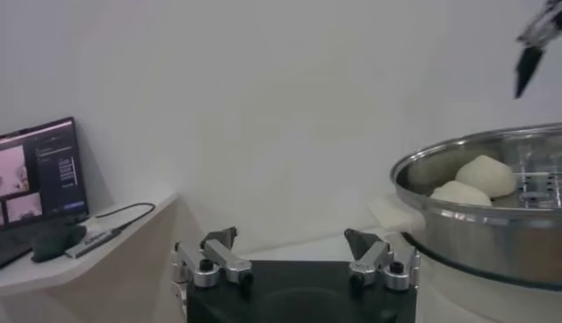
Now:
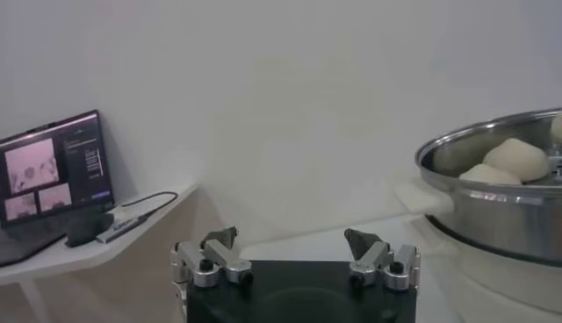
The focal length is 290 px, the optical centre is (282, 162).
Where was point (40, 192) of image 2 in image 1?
[8, 202]
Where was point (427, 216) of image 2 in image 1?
[400, 232]
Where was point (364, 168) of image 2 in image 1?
[344, 179]
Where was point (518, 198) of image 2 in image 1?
[486, 219]
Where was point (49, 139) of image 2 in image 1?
[20, 147]
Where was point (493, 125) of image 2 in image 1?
[464, 141]
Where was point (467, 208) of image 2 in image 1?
[438, 226]
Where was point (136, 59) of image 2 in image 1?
[115, 66]
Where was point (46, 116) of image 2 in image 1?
[17, 122]
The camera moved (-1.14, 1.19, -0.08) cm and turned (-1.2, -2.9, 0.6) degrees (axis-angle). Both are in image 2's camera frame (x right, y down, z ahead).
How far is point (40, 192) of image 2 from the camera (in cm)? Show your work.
Same point in image 1: (8, 202)
Lens distortion: small
Without the rotation = (8, 202) rotated by (1.2, 2.9, -0.6) degrees = (36, 197)
Parallax in y = 197 − 192 = 5 px, too small to triangulate
Depth by eye ≈ 78.1 cm
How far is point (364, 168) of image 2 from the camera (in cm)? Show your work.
Same point in image 1: (344, 179)
Lens distortion: small
Without the rotation = (344, 179) rotated by (1.2, 2.9, -0.6) degrees = (360, 172)
Parallax in x = 360 − 364 = -4 px, too small to triangulate
Depth by eye ≈ 67.6 cm
